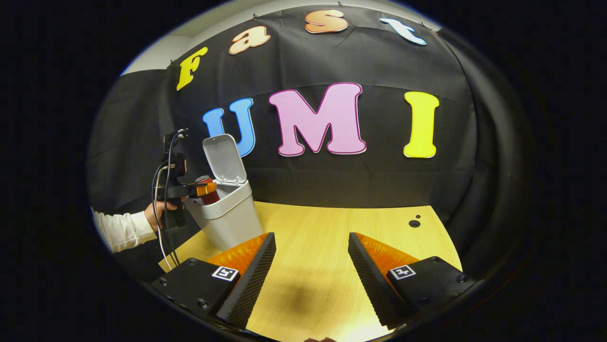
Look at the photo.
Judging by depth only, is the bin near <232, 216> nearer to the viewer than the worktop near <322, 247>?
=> Yes
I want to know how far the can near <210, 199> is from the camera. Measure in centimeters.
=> 37.0 cm
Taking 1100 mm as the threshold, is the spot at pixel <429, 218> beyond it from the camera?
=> No
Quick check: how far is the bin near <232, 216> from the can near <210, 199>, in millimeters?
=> 94 mm
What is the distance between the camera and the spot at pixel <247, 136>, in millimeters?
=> 626 mm
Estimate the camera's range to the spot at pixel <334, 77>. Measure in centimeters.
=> 44.0 cm
